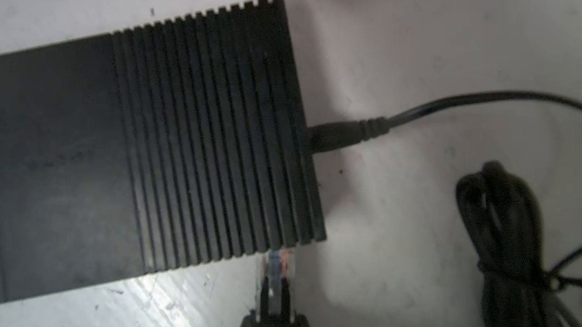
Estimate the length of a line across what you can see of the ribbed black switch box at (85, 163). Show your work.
Actual size ≈ 6.9 cm
Edge pixels: (62, 43), (109, 280)
Apparent size = √((109 - 62)² + (280 - 43)²) = 242 px
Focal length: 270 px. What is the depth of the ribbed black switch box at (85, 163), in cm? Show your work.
Depth = focal length × actual size / apparent size = 270 × 6.9 / 242 = 7.7 cm
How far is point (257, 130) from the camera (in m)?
0.079
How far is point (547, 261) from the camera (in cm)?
9.8
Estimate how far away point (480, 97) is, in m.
0.101
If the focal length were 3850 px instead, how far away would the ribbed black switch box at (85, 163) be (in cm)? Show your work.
Depth = focal length × actual size / apparent size = 3850 × 6.9 / 242 = 109.8 cm
